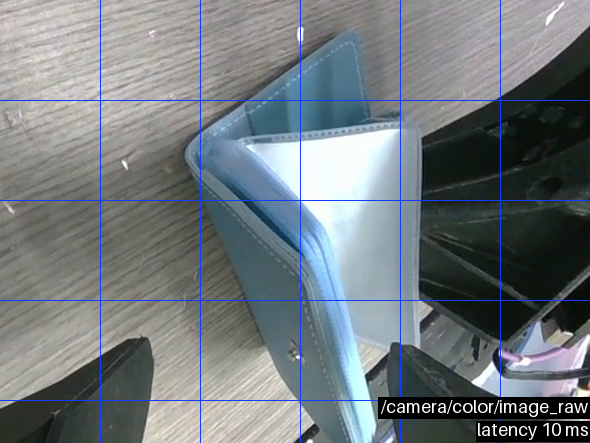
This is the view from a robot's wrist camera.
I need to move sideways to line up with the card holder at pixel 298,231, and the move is 0.3 inches to the right.
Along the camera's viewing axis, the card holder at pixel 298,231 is 5.0 inches out.
